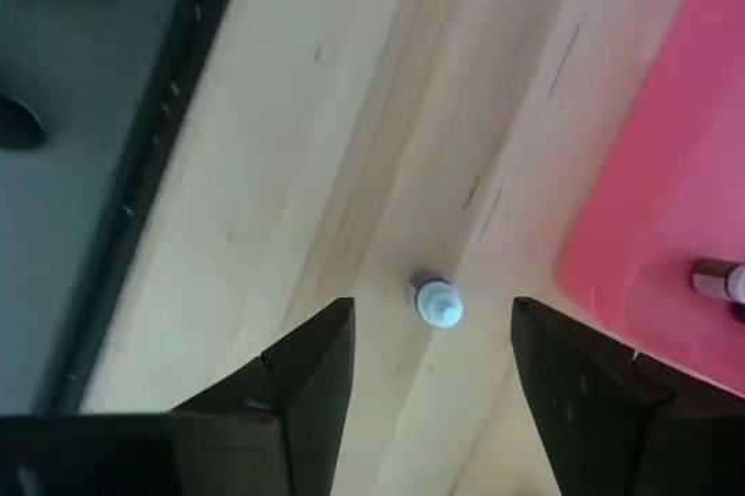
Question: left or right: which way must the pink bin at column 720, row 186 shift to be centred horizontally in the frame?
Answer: Left

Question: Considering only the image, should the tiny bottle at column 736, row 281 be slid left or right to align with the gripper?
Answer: Left

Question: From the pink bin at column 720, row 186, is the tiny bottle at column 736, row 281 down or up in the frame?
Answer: Down

